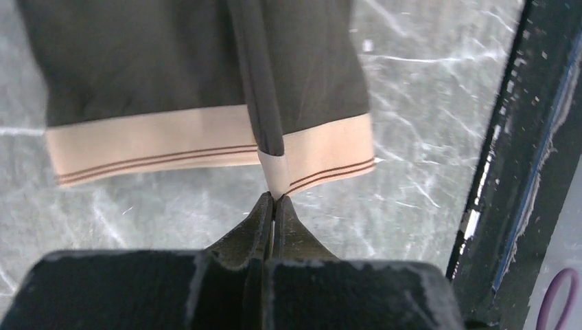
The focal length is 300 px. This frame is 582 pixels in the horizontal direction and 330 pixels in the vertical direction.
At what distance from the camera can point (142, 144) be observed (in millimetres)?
188

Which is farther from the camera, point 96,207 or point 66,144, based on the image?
point 96,207

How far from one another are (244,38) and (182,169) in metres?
0.10

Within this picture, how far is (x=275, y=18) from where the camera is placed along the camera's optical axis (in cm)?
19.2

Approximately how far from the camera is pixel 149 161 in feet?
0.62

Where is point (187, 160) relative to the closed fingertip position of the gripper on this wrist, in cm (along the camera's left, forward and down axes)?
(6.3, 5.0, -2.2)

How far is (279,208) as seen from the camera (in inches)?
4.71

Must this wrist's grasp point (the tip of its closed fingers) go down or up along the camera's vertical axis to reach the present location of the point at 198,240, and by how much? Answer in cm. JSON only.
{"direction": "down", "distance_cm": 3.8}

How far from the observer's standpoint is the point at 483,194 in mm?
285

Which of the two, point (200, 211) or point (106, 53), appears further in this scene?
point (200, 211)

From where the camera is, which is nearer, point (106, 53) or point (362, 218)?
point (106, 53)

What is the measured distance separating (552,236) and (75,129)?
45.3 cm

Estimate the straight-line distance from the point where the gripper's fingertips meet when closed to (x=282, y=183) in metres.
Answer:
0.01

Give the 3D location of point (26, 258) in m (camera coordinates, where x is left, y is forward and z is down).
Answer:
(0.173, 0.192, 0.060)

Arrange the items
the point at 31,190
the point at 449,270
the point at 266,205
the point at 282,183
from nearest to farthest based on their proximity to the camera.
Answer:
1. the point at 266,205
2. the point at 282,183
3. the point at 31,190
4. the point at 449,270

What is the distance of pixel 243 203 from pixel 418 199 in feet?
0.51

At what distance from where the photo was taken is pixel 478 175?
278mm

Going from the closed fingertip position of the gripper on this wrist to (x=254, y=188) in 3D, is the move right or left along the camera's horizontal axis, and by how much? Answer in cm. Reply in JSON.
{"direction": "left", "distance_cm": 2.0}

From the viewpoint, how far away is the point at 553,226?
319mm

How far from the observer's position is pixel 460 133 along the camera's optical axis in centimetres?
26.0

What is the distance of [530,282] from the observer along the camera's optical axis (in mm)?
332

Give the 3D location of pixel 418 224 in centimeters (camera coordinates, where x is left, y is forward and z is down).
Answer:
(-11.9, 27.3, 5.3)

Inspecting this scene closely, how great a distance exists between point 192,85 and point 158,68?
0.072ft

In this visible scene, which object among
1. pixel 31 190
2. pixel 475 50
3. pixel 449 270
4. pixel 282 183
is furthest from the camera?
pixel 449 270

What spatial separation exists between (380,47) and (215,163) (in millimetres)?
148

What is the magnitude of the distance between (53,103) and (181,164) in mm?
79

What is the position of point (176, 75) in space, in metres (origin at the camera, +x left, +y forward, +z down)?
(0.072, 0.187, -0.058)
